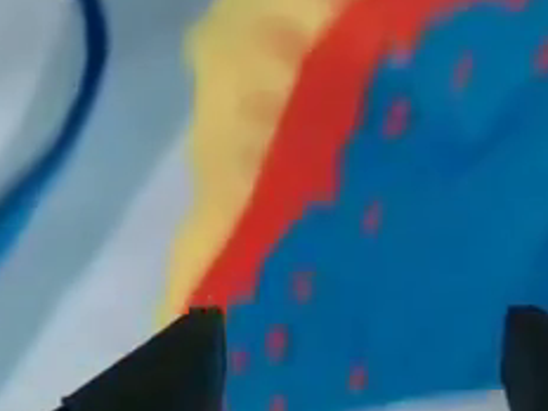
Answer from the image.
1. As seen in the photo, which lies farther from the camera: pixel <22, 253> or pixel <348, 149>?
pixel <22, 253>
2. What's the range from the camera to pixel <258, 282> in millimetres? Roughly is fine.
225
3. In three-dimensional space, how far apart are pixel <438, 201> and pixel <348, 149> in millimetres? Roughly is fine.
29
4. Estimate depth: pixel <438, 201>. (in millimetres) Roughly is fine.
209
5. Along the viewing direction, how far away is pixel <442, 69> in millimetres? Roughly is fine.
205
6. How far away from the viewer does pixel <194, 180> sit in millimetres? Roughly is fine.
227
